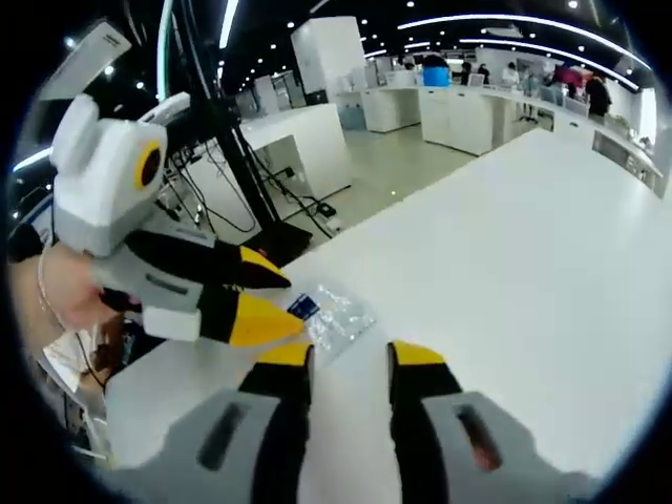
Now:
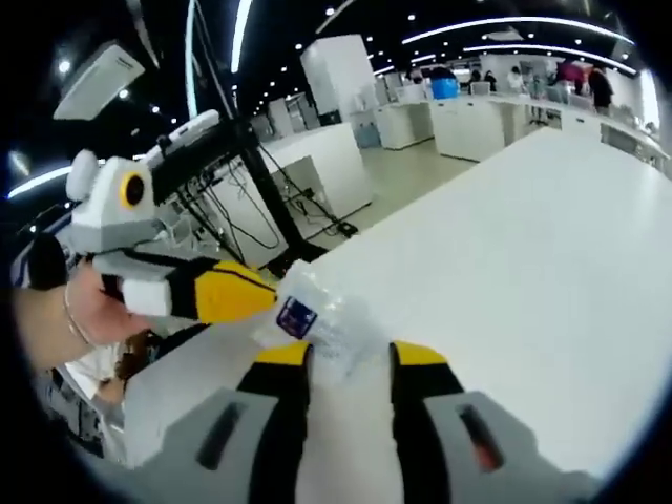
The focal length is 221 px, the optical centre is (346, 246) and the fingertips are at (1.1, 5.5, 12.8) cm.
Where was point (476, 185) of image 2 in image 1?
[469, 183]
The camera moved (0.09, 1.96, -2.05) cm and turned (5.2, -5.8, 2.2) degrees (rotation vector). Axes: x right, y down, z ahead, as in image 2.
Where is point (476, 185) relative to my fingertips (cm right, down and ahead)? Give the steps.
In image 1: (469, 183)
Lens distortion: too large to triangulate
Estimated depth ≈ 24.0 cm
Right of the camera ≈ 16.6 cm
Down from the camera ≈ -7.9 cm
From the fingertips = (right, down, depth) − fingertips = (16.6, -7.9, 24.0) − (1.1, 5.5, 12.8) = (15.5, -13.4, 11.2) cm
Between the fingers? no
